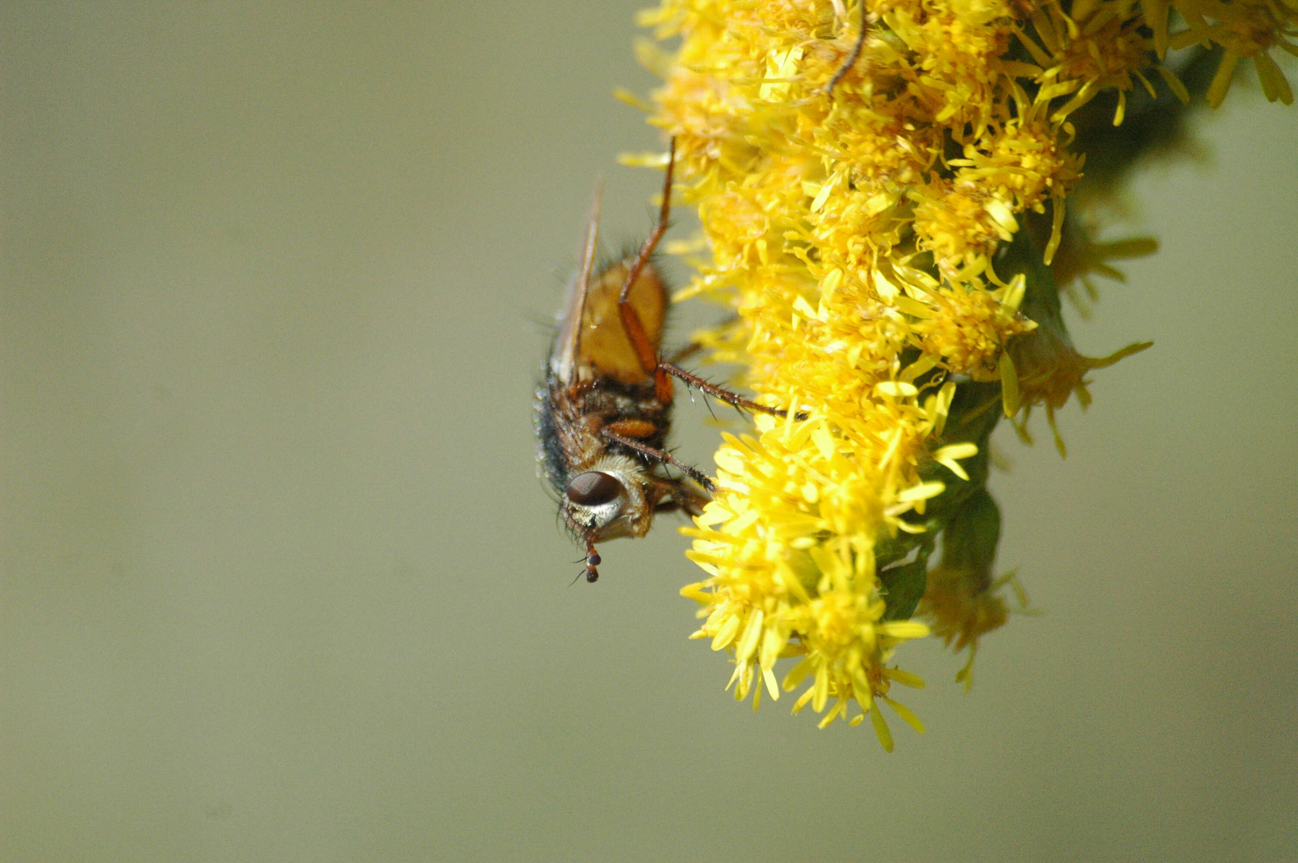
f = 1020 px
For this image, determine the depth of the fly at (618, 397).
I'd estimate 1.4 in.
